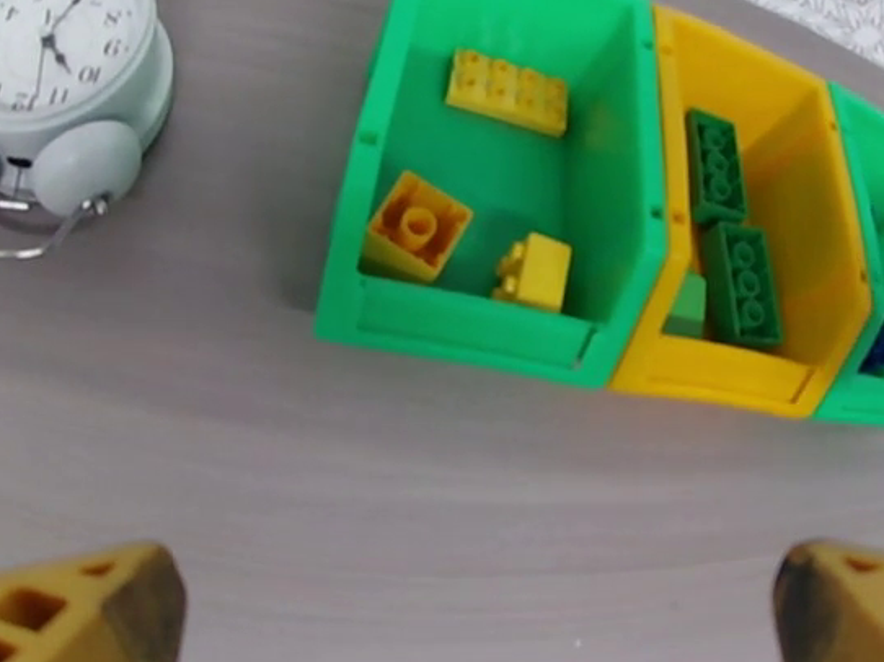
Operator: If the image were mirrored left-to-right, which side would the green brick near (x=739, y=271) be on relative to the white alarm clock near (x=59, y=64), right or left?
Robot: Left.
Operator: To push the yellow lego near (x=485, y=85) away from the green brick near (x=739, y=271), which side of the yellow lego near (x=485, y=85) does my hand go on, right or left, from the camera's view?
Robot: Right.
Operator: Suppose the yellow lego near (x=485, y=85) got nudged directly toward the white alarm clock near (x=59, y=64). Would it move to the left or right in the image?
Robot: Left.
